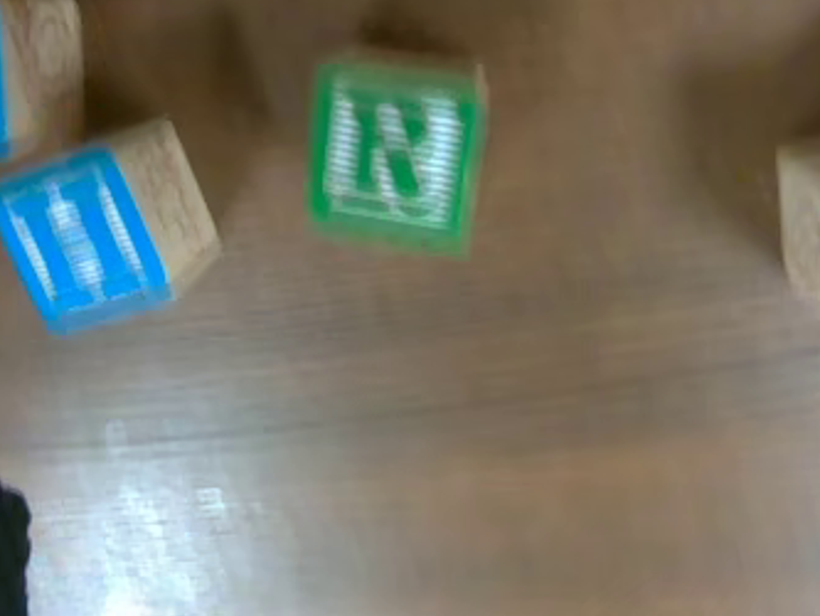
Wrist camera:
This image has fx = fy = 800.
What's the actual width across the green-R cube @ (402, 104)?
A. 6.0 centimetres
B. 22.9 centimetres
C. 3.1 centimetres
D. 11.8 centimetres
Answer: C
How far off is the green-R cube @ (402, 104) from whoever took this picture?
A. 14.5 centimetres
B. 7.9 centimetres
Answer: A
